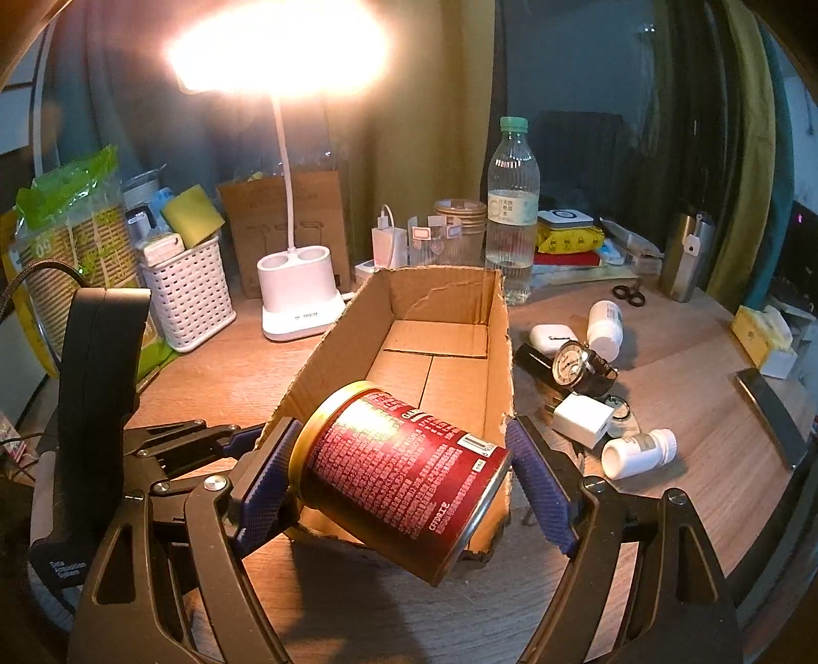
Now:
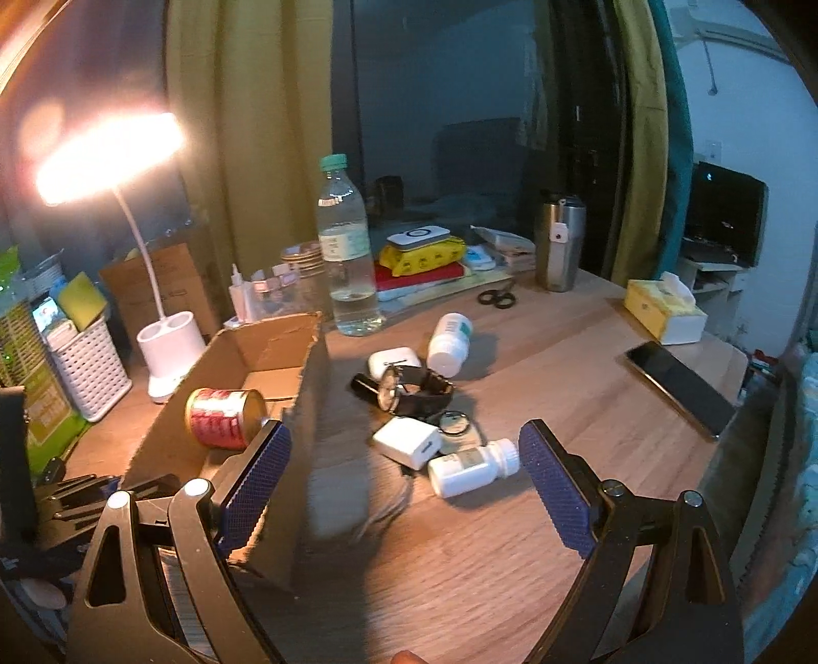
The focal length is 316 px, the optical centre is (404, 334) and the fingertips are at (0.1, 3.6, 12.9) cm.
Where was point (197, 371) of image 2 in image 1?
[352, 310]
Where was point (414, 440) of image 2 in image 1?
[599, 418]
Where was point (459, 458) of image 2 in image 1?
[637, 441]
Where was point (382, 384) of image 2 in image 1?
[557, 358]
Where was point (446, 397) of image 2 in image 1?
[610, 382]
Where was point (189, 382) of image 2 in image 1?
[344, 321]
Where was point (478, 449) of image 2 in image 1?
[647, 435]
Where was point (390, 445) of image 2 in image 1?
[574, 421]
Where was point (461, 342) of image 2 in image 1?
[620, 331]
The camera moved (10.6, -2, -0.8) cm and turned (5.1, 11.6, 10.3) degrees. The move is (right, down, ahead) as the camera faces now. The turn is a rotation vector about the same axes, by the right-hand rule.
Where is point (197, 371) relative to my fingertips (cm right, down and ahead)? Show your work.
Same point in image 1: (352, 310)
Lens distortion: too large to triangulate
Depth by eye ≈ 26.6 cm
Right of the camera ≈ -20.7 cm
Down from the camera ≈ 3.8 cm
From the fingertips = (right, down, depth) - fingertips = (-20.7, 3.8, 26.6) - (0.1, 3.6, 12.9) = (-20.8, 0.2, 13.7) cm
Would the fingertips close on that exact spot? no
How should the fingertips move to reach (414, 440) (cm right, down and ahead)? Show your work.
Same point in image 1: (599, 418)
Lens distortion: too large to triangulate
Depth by eye ≈ 22.8 cm
Right of the camera ≈ 0.8 cm
Down from the camera ≈ 8.0 cm
From the fingertips = (right, down, depth) - fingertips = (0.8, 8.0, 22.8) - (0.1, 3.6, 12.9) = (0.7, 4.4, 9.9) cm
Would the fingertips close on that exact spot? no
